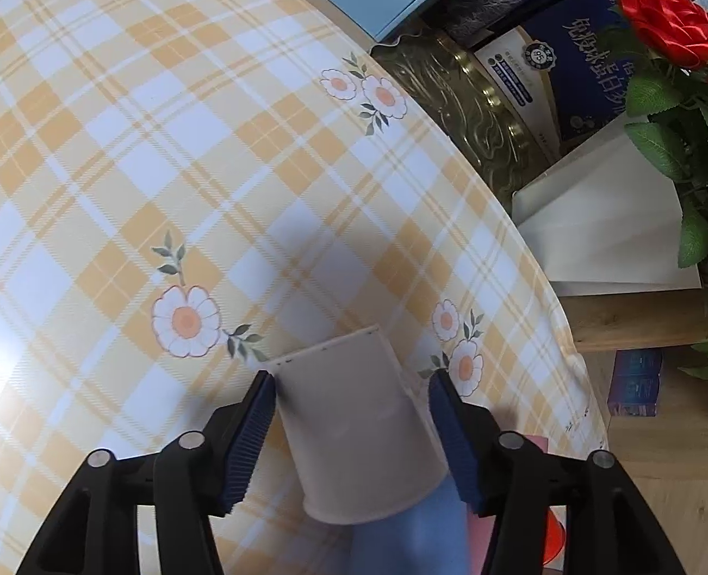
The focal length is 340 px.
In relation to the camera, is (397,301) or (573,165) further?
(573,165)

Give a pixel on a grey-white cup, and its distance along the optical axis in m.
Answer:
[352,417], 0.114 m

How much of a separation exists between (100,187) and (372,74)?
0.639ft

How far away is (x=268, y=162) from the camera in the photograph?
0.159 metres

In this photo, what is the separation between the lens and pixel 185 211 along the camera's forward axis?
0.437 feet

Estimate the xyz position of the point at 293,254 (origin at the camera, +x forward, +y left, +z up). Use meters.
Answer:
(0.161, 0.029, 0.016)

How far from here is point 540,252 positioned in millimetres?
285

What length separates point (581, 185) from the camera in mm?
223

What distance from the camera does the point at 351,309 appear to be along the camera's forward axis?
0.572 feet

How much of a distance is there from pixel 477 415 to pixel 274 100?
0.591ft

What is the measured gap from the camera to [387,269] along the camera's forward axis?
0.191 meters

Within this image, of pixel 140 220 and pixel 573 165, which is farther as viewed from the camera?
pixel 573 165

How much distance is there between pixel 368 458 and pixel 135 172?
0.500 ft

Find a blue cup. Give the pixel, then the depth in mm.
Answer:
[407,569], 108 mm

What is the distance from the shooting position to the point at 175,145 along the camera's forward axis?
133mm

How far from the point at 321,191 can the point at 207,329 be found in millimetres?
92

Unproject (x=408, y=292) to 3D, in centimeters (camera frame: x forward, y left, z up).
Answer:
(19.7, -3.2, -0.3)

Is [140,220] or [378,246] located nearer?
[140,220]

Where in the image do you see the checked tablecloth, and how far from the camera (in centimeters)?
(134, 173), 12.1 centimeters

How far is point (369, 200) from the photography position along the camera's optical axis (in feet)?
0.625
